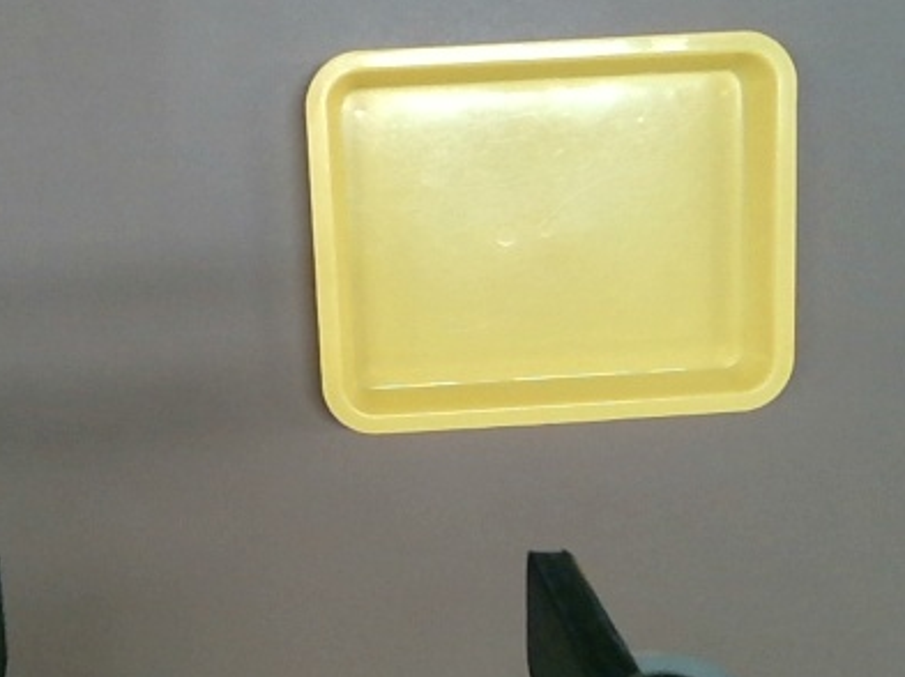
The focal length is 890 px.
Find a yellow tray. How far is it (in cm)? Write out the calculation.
Pixel: (558, 219)
Endpoints: (313, 245), (794, 219)
Span in the image = sqrt((794 - 313)**2 + (245 - 219)**2) = 482 px
Real span ~ 33.4 cm
Depth = focal length * real span / span in the image = 890 * 33.4 / 482 = 61.7 cm
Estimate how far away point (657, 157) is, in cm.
63.0
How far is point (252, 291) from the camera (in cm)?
63.8
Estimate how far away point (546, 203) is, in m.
0.63
